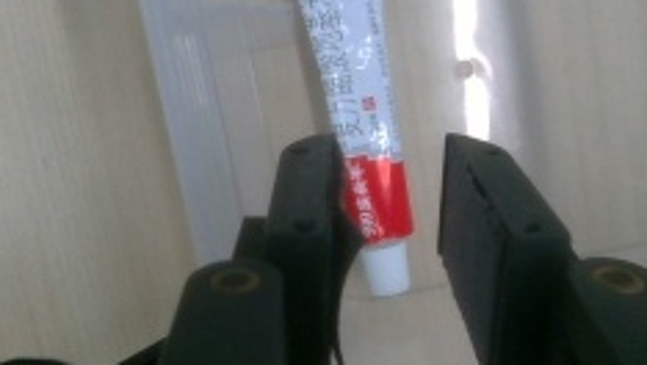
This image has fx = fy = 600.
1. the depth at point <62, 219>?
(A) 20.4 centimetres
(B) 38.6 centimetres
A
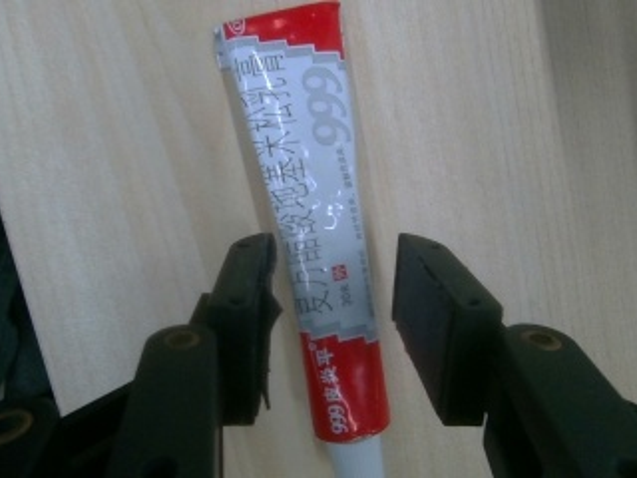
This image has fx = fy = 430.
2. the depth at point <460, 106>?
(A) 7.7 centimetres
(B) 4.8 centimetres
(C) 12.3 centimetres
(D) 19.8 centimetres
C
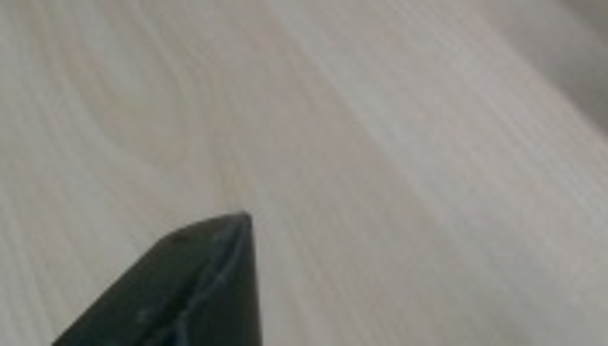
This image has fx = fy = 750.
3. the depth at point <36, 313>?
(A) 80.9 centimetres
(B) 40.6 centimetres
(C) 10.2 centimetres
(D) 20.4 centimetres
D
